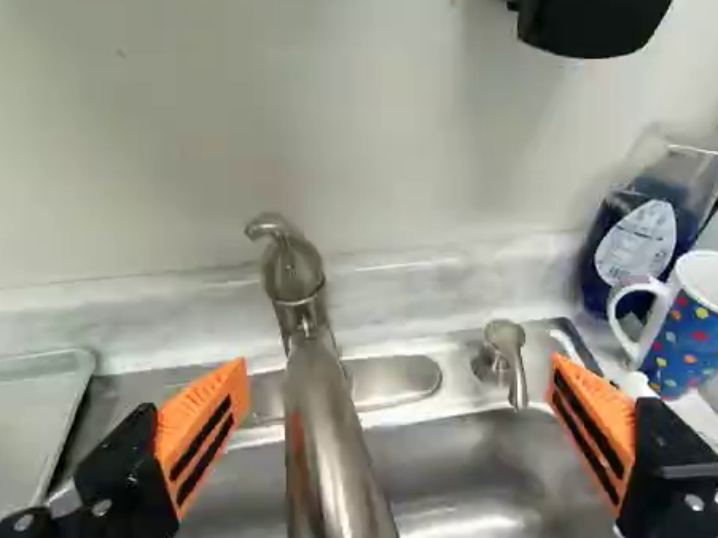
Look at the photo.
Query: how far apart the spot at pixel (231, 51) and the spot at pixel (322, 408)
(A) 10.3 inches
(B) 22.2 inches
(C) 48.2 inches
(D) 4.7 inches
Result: A
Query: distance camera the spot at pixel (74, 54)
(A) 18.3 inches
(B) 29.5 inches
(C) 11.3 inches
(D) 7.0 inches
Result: C
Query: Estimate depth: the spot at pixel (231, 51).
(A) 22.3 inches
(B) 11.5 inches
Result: B
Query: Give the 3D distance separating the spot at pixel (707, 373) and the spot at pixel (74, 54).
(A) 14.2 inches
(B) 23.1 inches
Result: B
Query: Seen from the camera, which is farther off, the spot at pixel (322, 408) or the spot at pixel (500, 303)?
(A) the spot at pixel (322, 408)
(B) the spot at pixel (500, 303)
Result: B
